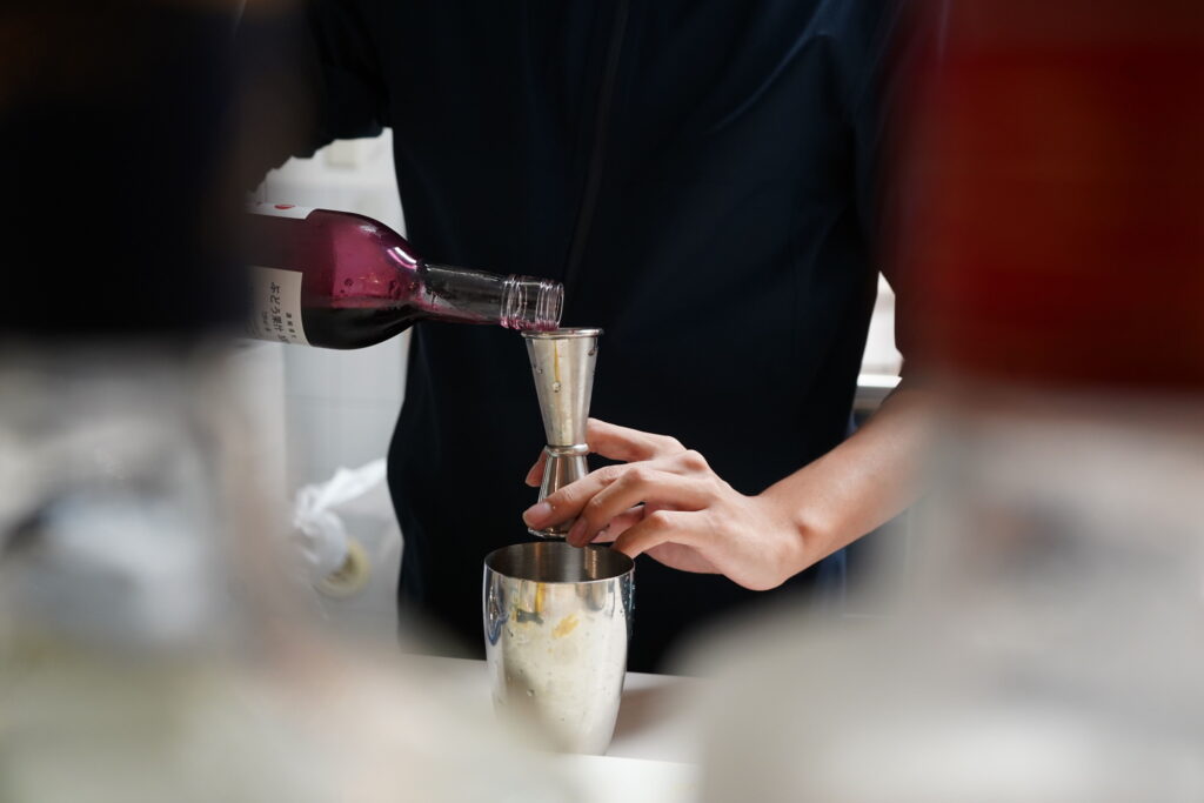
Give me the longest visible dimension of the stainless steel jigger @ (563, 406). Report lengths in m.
About 0.106 m
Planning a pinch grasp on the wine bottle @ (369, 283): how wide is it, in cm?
About 7.3 cm
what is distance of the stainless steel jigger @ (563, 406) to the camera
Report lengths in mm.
About 839 mm
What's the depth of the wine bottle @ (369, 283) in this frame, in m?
About 1.007 m
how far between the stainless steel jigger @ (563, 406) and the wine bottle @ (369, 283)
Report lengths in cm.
About 22.1 cm
